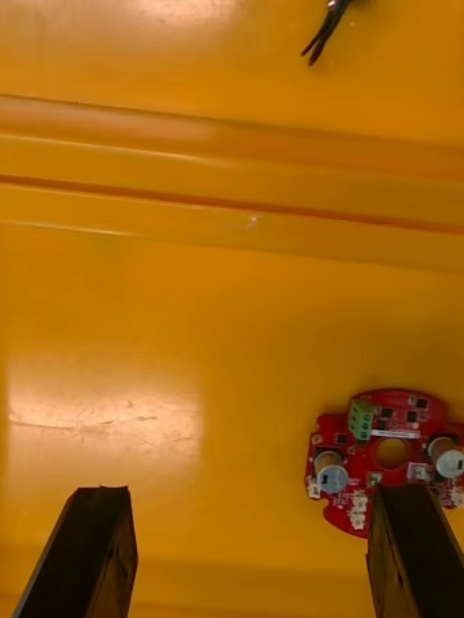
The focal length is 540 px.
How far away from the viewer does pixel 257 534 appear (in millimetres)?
336

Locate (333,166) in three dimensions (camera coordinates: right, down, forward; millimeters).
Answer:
(35, -50, 180)

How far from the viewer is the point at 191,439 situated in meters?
0.307

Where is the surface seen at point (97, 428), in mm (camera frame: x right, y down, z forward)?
(-74, 65, 307)

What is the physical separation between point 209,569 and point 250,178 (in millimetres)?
268

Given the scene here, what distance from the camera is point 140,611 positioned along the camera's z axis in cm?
36.4

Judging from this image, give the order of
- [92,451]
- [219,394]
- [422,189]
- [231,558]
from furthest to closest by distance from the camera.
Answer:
[231,558] > [92,451] > [219,394] > [422,189]

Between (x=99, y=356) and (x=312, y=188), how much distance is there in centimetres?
15.9

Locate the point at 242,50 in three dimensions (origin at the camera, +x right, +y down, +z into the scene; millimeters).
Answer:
(4, -111, 219)

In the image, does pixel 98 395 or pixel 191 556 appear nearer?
pixel 98 395

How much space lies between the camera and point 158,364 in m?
0.287

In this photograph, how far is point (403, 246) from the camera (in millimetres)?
187

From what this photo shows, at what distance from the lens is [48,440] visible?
312mm

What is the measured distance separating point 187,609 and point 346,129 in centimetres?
31.4

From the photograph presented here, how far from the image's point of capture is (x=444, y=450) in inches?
11.10

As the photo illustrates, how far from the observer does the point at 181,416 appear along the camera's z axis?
30.1 cm

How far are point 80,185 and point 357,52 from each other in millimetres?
131

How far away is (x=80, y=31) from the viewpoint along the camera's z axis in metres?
0.219

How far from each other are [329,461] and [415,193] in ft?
0.531

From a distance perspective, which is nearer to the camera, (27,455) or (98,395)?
(98,395)

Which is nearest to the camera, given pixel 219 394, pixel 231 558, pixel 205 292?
pixel 205 292

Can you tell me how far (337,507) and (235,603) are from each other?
11.1cm

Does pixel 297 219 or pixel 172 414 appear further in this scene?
pixel 172 414
